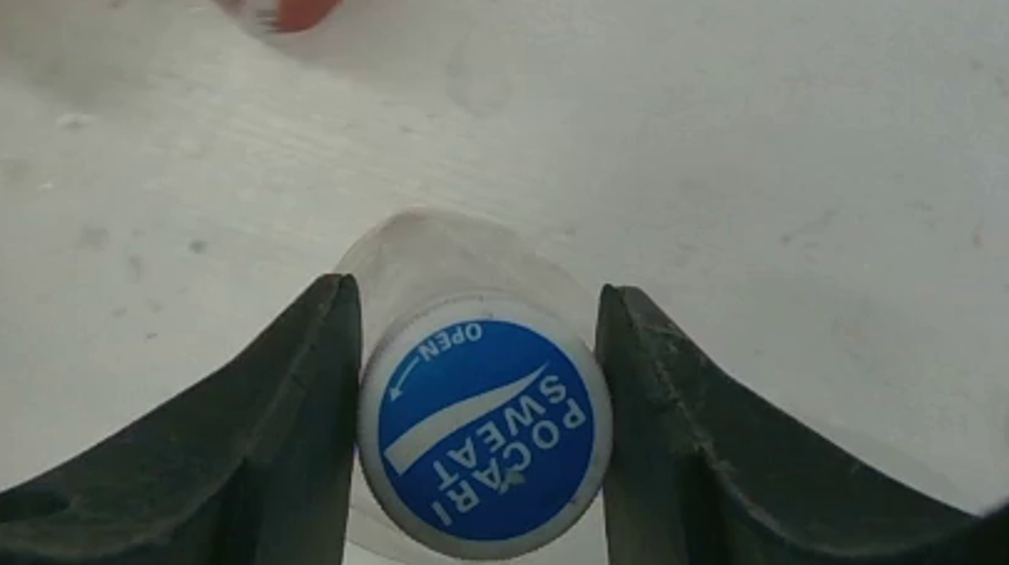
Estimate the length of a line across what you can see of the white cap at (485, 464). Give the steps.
Physical span ~ 2.9 cm
Opposite edges: (485, 294), (485, 558)
Span in pixels = 558 - 294 = 264 px
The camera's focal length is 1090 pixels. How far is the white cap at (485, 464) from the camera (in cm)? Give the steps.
Distance from the camera = focal length * physical span / span in pixels = 1090 * 2.9 / 264 = 12.0 cm
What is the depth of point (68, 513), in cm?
7.0
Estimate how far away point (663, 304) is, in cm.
35.3
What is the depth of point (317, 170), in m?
0.354
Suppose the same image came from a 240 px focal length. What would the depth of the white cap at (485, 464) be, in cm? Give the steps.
Distance from the camera = focal length * physical span / span in pixels = 240 * 2.9 / 264 = 2.6 cm
